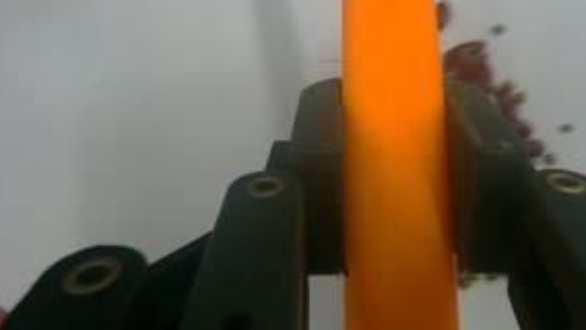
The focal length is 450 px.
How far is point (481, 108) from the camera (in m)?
0.09
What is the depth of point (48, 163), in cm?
18.9
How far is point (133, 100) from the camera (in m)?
0.20
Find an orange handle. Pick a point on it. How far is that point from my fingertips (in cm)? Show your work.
Where the fingertips would meet: pixel (391, 147), depth ≈ 11.2 cm
Orange handle: pixel (401, 283), depth ≈ 7.8 cm
Ahead = object depth − fingertip depth = 7.8 − 11.2 = -3.4 cm
Right of the fingertips ≈ -0.1 cm
Down from the fingertips ≈ 2.2 cm
Total distance = √(ahead² + right² + down²) = √((-3.4)² + (-0.1)² + 2.2²) = 4.1 cm
